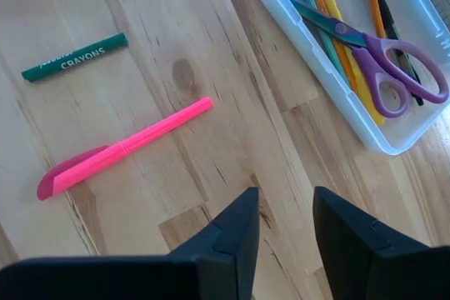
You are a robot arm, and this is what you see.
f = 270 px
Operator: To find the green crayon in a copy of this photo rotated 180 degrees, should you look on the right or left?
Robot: right
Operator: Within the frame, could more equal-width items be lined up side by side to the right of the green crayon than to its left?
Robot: yes
